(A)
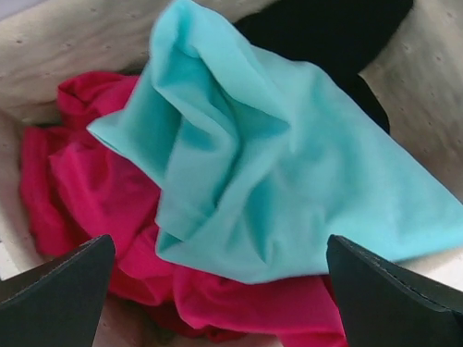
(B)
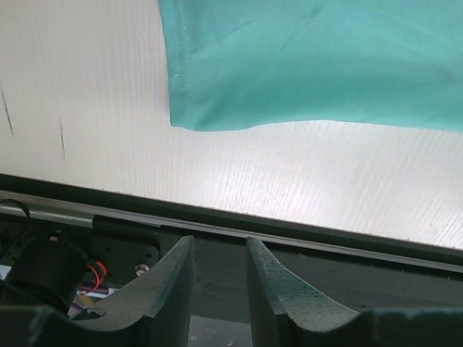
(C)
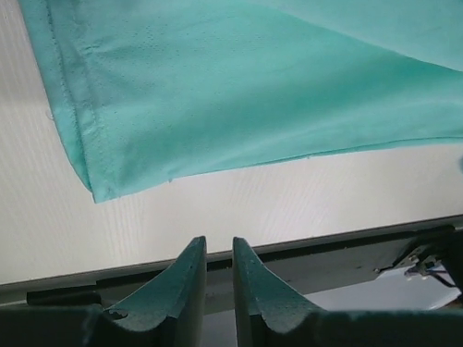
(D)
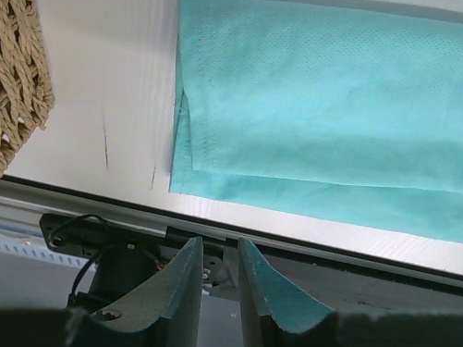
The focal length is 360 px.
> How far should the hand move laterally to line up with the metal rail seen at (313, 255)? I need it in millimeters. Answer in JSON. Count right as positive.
{"right_mm": 100}
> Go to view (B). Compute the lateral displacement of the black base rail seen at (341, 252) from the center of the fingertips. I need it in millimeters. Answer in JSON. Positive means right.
{"right_mm": 117}
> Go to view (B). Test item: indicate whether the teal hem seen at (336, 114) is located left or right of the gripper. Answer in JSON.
{"value": "right"}
